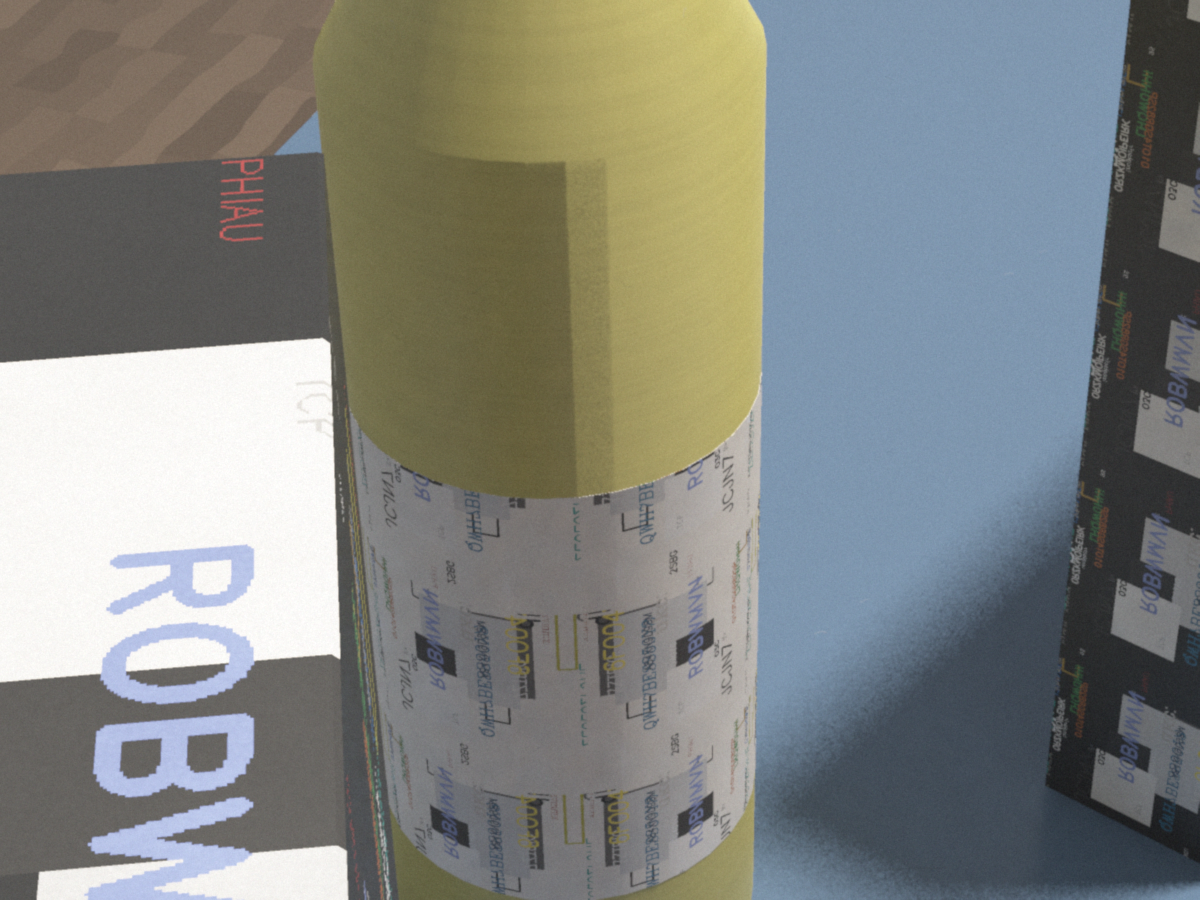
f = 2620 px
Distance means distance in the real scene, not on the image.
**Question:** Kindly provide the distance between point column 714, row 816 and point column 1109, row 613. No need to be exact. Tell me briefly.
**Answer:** Straight line: 110 mm.

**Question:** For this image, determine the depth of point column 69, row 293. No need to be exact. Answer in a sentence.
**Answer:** It's roughly 324 mm from the lens.

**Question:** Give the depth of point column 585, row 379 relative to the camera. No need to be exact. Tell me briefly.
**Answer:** About 504 mm from the camera.

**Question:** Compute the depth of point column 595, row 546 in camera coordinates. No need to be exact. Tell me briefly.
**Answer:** Looks like 529 mm.

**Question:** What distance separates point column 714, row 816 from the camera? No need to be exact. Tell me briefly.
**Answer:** Close to 595 mm.

